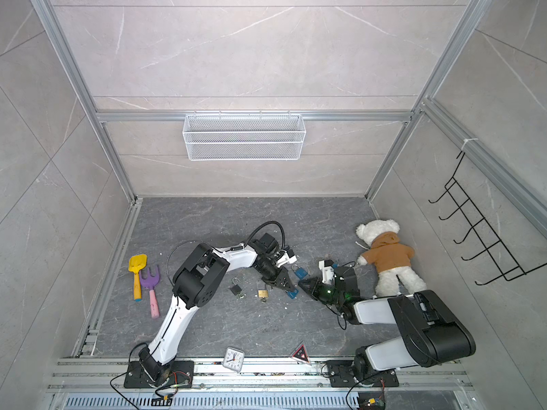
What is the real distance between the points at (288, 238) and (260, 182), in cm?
30.6
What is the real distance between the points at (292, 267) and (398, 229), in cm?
46.1
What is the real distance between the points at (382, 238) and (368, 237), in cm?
4.9
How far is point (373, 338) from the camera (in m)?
0.821
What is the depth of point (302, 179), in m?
1.200
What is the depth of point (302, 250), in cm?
103.4
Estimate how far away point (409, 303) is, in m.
0.491
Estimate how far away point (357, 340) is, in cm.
82.1
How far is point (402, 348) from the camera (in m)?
0.521
